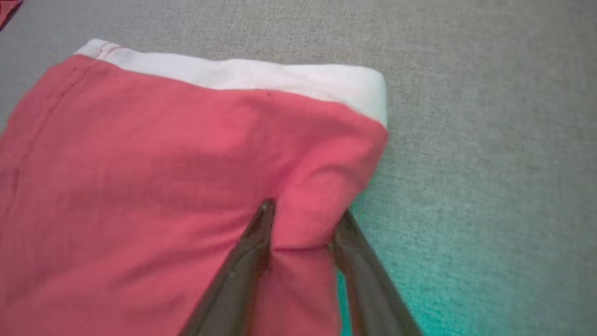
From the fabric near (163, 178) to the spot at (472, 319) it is 13.8 cm.
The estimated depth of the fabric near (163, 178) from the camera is 10.1 cm.
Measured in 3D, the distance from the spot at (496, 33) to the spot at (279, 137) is 12.7 cm.
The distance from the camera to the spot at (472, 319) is 8.4 cm.
